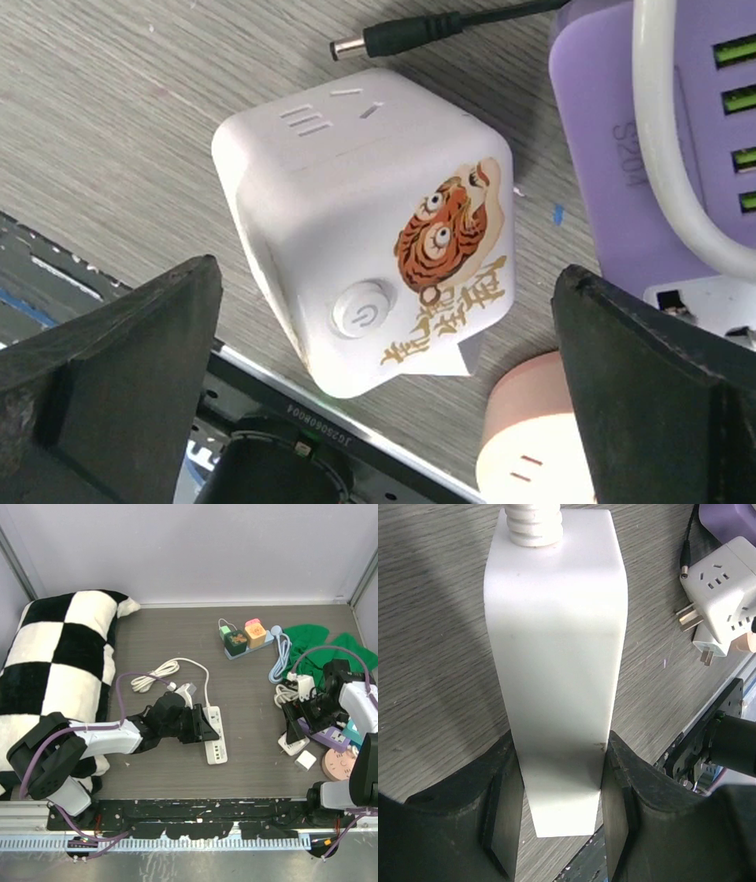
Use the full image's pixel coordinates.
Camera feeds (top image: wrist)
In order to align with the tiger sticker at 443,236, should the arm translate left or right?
Right!
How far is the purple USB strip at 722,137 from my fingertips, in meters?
0.079 m.
